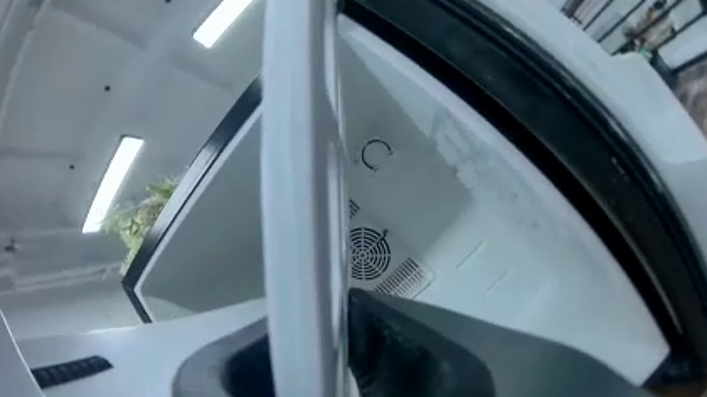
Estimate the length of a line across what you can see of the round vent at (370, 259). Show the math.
True size ~ 7.9 cm
Endpoints: (370, 227), (370, 280)
Size in pixels = 280 - 227 = 53 px
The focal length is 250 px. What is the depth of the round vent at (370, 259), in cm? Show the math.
Depth = focal length * true size / size in pixels = 250 * 7.9 / 53 = 37.3 cm
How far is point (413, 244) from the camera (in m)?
0.351
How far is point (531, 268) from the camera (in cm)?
30.1
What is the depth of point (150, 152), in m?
2.912
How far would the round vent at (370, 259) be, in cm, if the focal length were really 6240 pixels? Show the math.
Depth = focal length * true size / size in pixels = 6240 * 7.9 / 53 = 930.1 cm
